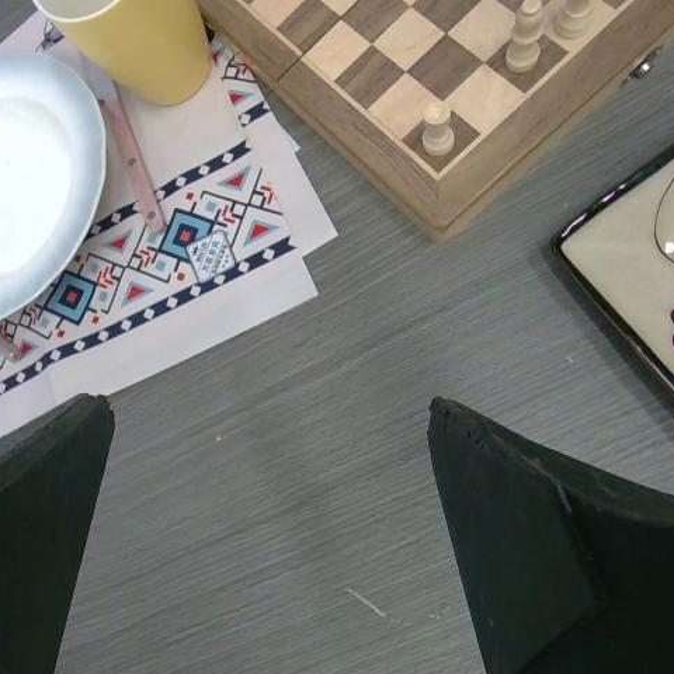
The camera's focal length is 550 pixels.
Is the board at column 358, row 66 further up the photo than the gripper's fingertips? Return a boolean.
True.
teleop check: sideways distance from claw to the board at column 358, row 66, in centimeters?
5.2 cm right, roughly.
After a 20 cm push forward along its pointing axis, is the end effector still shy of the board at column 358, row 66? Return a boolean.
true
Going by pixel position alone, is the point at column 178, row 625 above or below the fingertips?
The point at column 178, row 625 appears below the fingertips in the picture.
